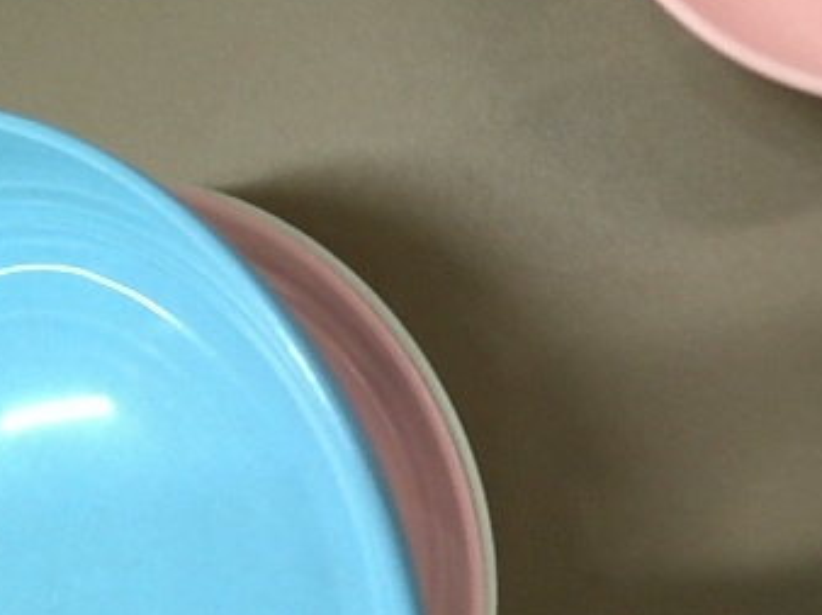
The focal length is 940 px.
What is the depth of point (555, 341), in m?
0.24
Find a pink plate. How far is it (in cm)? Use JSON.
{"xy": [395, 390], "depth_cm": 21.5}
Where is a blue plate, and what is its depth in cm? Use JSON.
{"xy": [54, 528], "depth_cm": 18.3}
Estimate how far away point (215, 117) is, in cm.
25.5
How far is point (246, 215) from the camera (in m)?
0.23
